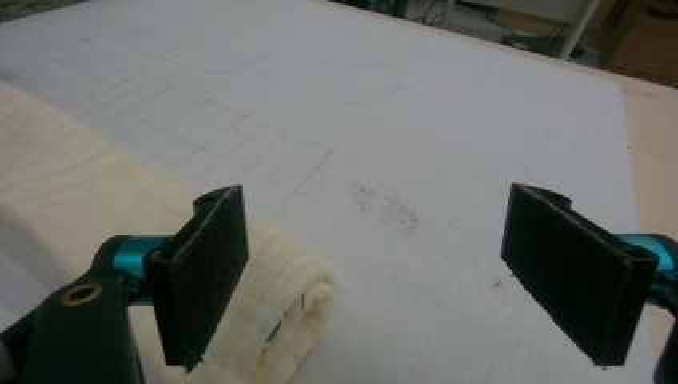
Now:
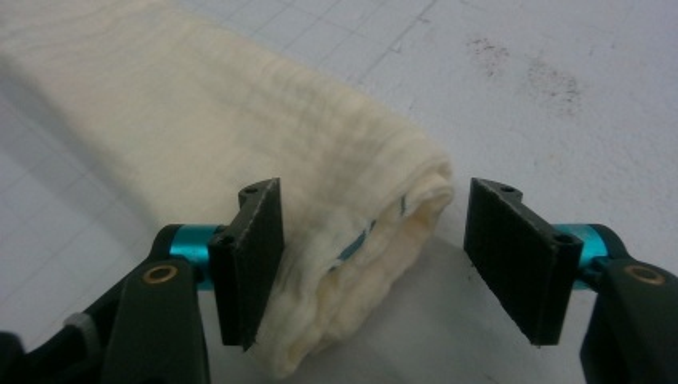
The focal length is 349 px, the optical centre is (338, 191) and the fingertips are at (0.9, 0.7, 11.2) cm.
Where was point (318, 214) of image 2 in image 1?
[249, 309]
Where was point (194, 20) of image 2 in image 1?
[155, 175]
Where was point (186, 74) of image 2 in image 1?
[144, 218]
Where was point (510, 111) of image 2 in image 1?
[375, 234]
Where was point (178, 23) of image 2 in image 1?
[142, 178]
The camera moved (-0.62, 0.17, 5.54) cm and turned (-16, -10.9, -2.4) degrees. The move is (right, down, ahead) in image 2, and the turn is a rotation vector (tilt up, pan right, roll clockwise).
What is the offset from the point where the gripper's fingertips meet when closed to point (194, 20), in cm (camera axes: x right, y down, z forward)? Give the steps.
In image 1: (155, 175)
Lens distortion: small
Without the rotation = (155, 175) rotated by (16, 10.9, 2.4) degrees = (229, 72)
Parallax in y = 72 - 20 = 52 px
Pixels from centre = 72 - 191 = -119 px
Depth = (focal length * move down - pixels from centre * move ahead) / parallax = (349 * 0.17 - (-119) * 5.54) / 52 = (59.33 - (-659.26)) / 52 = 718.59 / 52 = 13.8 cm
Right of the camera = (x - centre x) * depth / focal length = (194 - 338) * 13.8 / 349 = -5.7 cm
Down from the camera = (y - centre y) * depth / focal length = (20 - 191) * 13.8 / 349 = -6.8 cm
From the fingertips = (right, down, depth) - fingertips = (-5.7, -6.8, 13.8) - (0.9, 0.7, 11.2) = (-6.6, -7.5, 2.6) cm
Between the fingers? no
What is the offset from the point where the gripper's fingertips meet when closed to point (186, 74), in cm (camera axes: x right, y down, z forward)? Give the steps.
In image 1: (144, 218)
Lens distortion: small
Without the rotation = (144, 218) rotated by (16, 10.9, 2.4) degrees = (222, 115)
Parallax in y = 115 - 74 = 41 px
Pixels from centre = 115 - 191 = -76 px
Depth = (focal length * move down - pixels from centre * move ahead) / parallax = (349 * 0.17 - (-76) * 5.54) / 41 = (59.33 - (-421.04)) / 41 = 480.37 / 41 = 11.7 cm
Right of the camera = (x - centre x) * depth / focal length = (186 - 338) * 11.7 / 349 = -5.1 cm
Down from the camera = (y - centre y) * depth / focal length = (74 - 191) * 11.7 / 349 = -3.9 cm
From the fingertips = (right, down, depth) - fingertips = (-5.1, -3.9, 11.7) - (0.9, 0.7, 11.2) = (-6.0, -4.6, 0.5) cm
Between the fingers? no
